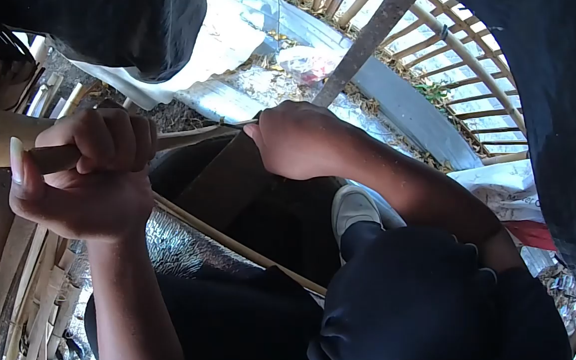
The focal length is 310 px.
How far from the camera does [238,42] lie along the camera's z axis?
1018 mm

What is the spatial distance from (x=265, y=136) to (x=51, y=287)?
427mm

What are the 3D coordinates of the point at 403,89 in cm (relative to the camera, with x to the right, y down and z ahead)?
(44.6, -32.1, 105.6)

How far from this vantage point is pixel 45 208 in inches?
4.79

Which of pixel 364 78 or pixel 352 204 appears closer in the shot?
pixel 352 204

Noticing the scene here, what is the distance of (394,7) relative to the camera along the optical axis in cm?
52.5

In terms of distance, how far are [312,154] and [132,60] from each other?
1.637 feet

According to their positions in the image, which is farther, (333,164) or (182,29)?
(182,29)

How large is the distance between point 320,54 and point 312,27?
5.05 inches

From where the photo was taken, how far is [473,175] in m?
0.990

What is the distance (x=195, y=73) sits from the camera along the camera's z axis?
2.766 ft

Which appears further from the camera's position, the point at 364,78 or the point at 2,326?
the point at 364,78

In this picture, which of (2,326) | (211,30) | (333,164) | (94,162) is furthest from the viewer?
(211,30)

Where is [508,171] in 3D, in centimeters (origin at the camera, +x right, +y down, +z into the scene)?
(76.2, -0.8, 84.2)

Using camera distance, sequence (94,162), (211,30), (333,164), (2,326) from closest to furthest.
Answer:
(94,162) → (333,164) → (2,326) → (211,30)

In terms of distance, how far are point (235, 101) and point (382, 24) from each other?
0.530m

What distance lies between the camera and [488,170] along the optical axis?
940 millimetres

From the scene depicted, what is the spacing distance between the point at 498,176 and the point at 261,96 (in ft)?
2.908

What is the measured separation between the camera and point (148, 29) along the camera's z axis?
463 mm

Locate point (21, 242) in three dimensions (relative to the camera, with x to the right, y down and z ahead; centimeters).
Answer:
(-47.5, 13.1, 39.3)

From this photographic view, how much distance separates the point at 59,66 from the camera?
91.8cm

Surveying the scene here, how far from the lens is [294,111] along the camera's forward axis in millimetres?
307

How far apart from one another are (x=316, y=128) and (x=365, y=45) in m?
0.485
